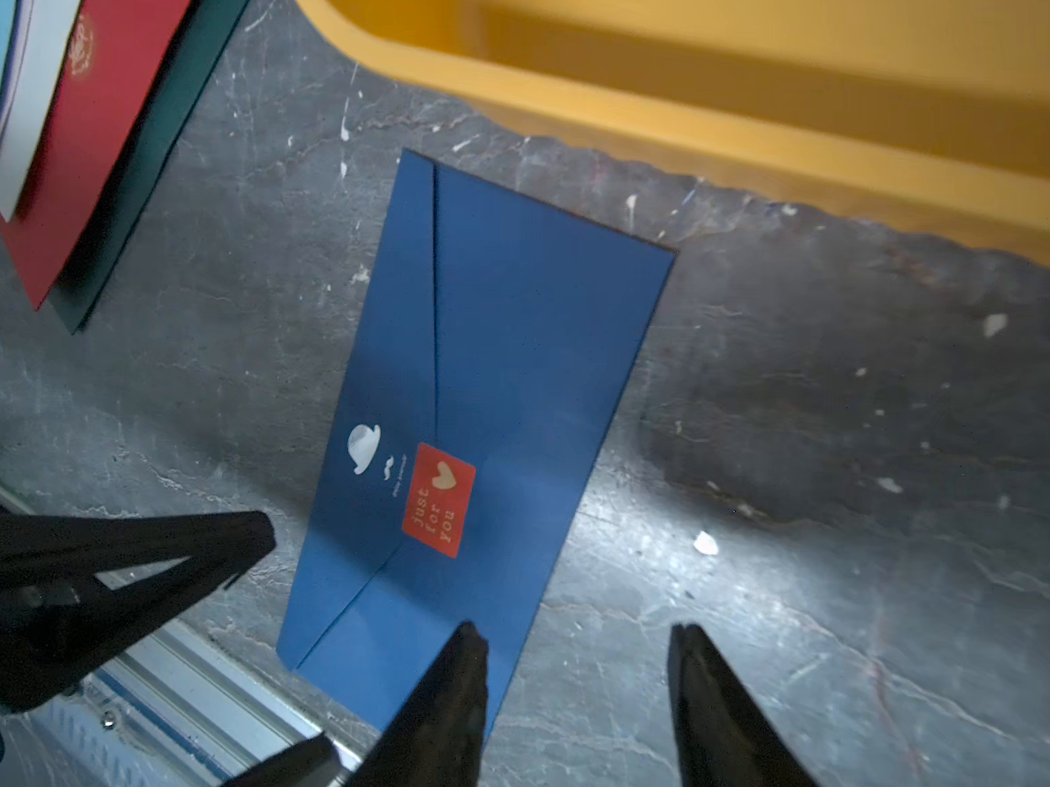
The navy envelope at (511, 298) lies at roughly 16 centimeters from the camera.
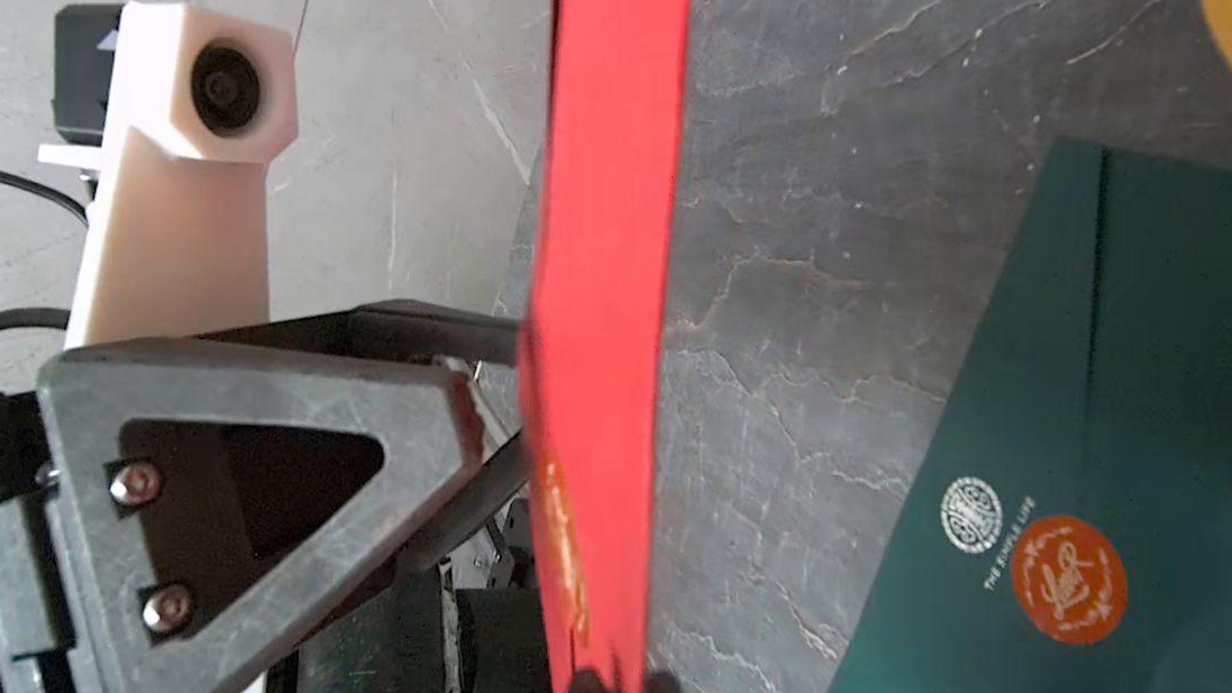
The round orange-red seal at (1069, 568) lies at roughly 21 centimeters from the camera.
